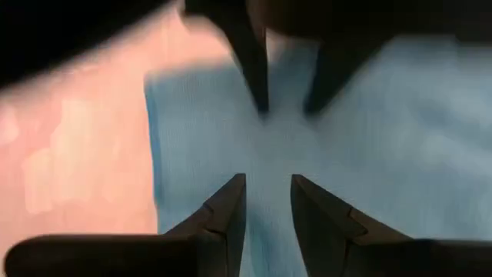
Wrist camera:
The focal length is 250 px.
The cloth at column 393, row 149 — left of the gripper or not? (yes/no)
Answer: no
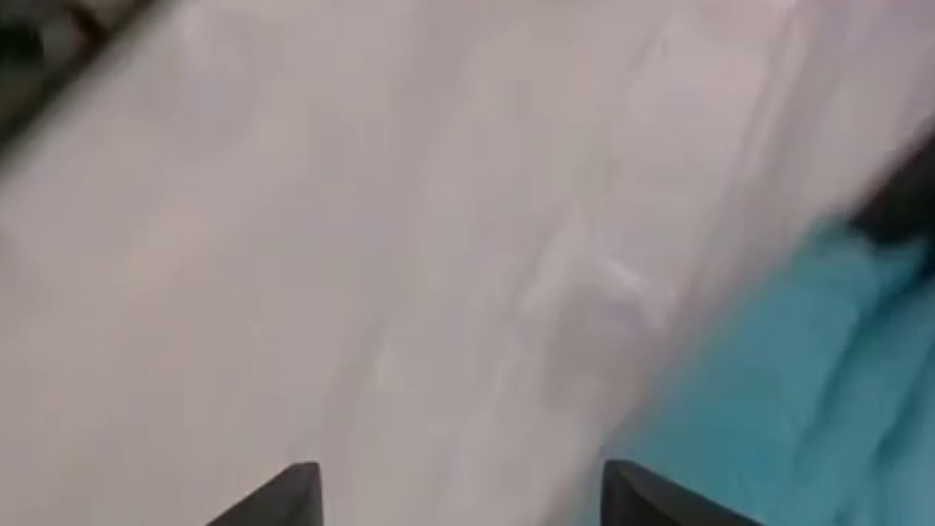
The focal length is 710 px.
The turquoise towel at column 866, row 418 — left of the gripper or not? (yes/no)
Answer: no
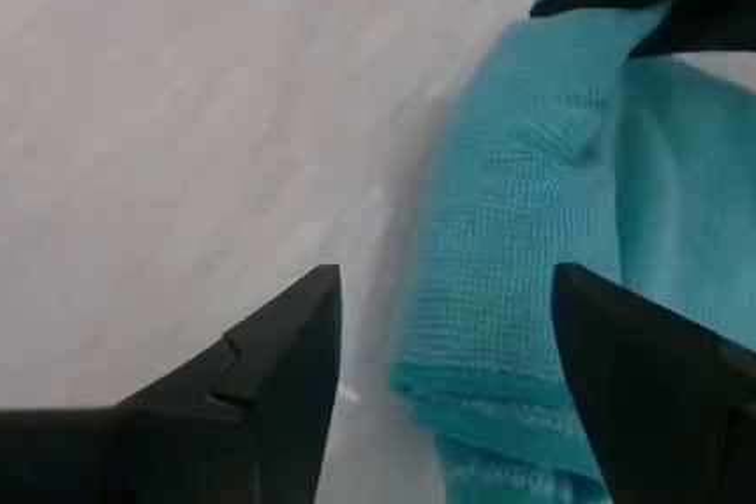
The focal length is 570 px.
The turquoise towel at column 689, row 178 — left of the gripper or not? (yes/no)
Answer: no
